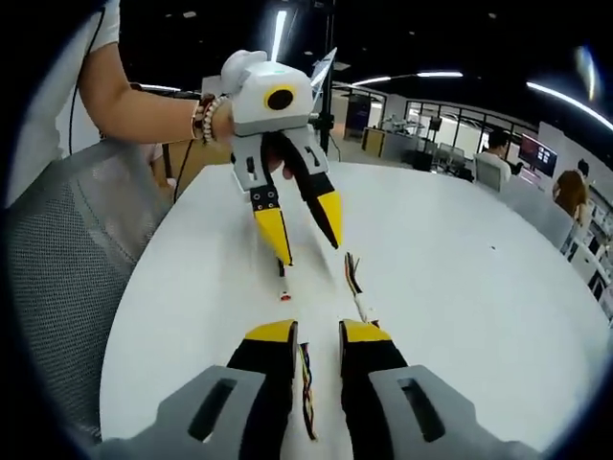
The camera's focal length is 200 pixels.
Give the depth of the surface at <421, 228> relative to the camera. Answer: 319 mm
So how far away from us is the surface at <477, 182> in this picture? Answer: 1658 mm
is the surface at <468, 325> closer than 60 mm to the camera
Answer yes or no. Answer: No
